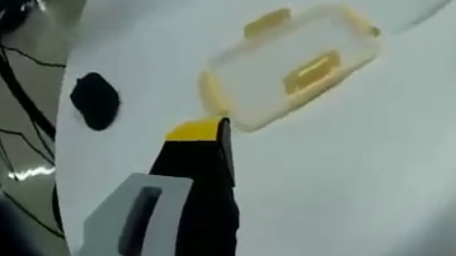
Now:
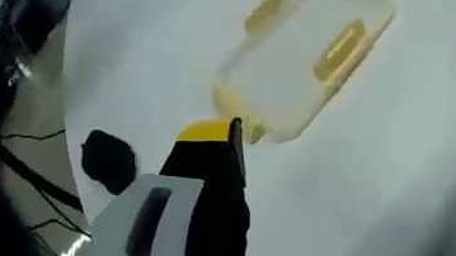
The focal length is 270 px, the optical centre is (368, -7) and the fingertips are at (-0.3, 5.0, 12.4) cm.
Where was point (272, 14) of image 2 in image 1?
[271, 27]
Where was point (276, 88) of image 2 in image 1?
[252, 89]
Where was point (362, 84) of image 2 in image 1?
[323, 106]
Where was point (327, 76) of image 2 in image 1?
[294, 91]
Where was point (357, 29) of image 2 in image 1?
[331, 59]
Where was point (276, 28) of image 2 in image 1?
[271, 40]
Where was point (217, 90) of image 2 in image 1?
[205, 77]
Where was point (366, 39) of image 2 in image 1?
[339, 71]
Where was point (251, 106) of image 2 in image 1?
[228, 98]
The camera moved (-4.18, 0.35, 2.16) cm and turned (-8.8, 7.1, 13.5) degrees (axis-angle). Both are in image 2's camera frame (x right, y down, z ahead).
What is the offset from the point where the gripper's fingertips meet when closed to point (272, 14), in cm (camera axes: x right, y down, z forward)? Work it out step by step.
Same point in image 1: (271, 27)
Lens distortion: small
Without the rotation = (271, 27) rotated by (8.8, -7.1, -13.5) degrees = (240, 13)
Disparity in x = 240 - 272 = -32 px
Pixels from centre = 240 - 368 = -128 px
Depth = (focal length * move right - pixels from centre * move ahead) / disparity = (270 * (-4.18) - (-128) * 2.16) / (-32) = (-1128.6 - (-276.48)) / (-32) = -852.12 / (-32) = 26.6 cm
Right of the camera ~ -9.9 cm
Down from the camera ~ 2.2 cm
From the fingertips = (right, down, depth) - fingertips = (-9.9, 2.2, 26.6) - (-0.3, 5.0, 12.4) = (-9.6, -2.8, 14.2) cm
Is that point where the fingertips would close? no
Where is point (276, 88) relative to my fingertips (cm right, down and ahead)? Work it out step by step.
Same point in image 1: (252, 89)
Lens distortion: too large to triangulate
Estimated depth ~ 21.2 cm
Right of the camera ~ -7.9 cm
Down from the camera ~ 8.1 cm
From the fingertips = (right, down, depth) - fingertips = (-7.9, 8.1, 21.2) - (-0.3, 5.0, 12.4) = (-7.6, 3.1, 8.8) cm
Is that point where the fingertips would close? no
